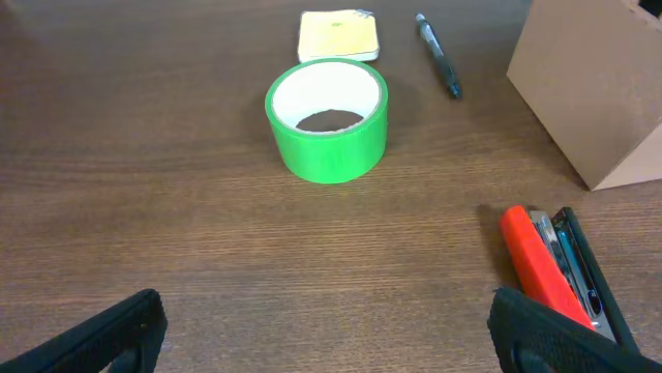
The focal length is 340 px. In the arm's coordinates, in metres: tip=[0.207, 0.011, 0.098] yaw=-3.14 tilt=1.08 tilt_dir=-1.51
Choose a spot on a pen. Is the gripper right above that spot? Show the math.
Pen: at (428, 35)
Going straight down, the gripper lands at: (351, 365)
Gap right in the picture ≈ 0.086 m
Gap up in the picture ≈ 0.299 m
Picture right, in the arm's axes = (cos(yaw), sin(yaw)) = (cos(-3.14), sin(-3.14)) = (-1.000, -0.002)
Picture up, in the arm's axes = (-sin(yaw), cos(yaw)) = (0.002, -1.000)
Move = gap right × picture right + gap up × picture up = 0.086 × (-1.000, -0.002) + 0.299 × (0.002, -1.000) = (-0.085, -0.299) m
Goal = tip + move = (0.207, 0.011) + (-0.085, -0.299) = (0.122, -0.288) m
Length of the move = √((-0.085)² + (-0.299)²) = 0.311 m
Lined up (within 0.02 m)? 0.311 ≥ 0.02, so no
